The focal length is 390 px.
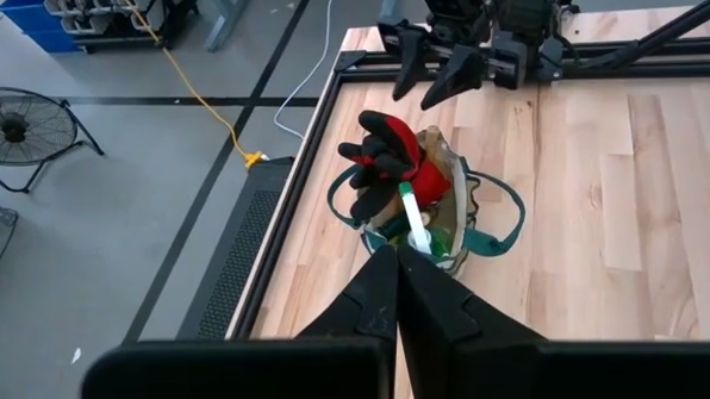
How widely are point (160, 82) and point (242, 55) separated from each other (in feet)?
1.943

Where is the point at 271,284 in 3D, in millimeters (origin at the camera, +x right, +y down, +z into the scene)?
(-134, 135, 619)

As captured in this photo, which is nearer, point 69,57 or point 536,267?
point 536,267

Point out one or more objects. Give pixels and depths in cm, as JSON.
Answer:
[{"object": "white handle", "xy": [412, 214], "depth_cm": 43.1}]

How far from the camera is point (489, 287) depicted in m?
0.526

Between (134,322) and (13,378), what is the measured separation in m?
0.554

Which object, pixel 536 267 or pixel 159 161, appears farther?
pixel 159 161

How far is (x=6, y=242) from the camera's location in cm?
211.5

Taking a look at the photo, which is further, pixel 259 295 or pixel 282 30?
pixel 282 30

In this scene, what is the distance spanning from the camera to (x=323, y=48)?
2.342m

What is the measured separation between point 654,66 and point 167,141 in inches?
89.12

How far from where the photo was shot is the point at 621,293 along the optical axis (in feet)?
1.575

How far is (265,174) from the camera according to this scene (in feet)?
3.142

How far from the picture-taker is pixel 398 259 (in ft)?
0.311

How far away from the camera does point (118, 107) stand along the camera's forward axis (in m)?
2.554

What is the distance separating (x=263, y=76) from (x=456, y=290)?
245.5cm

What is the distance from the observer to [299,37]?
8.073ft

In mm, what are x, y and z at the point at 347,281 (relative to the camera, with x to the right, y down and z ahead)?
(-12, 125, 588)
